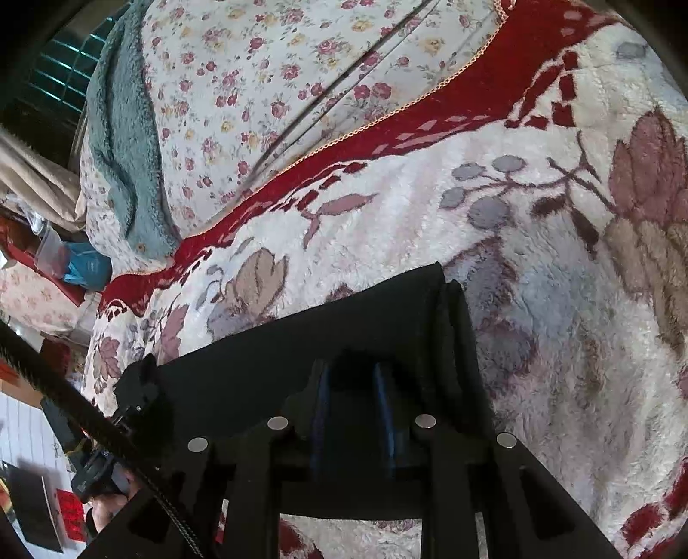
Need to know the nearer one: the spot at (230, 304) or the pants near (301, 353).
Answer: the pants near (301, 353)
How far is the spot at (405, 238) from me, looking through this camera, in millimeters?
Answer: approx. 158 mm
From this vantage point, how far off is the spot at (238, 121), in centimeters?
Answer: approx. 31.8 cm
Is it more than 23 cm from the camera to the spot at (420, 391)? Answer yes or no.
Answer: no
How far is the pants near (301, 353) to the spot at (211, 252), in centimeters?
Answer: approx. 30.7 cm
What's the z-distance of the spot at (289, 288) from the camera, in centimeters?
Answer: approx. 19.4 cm
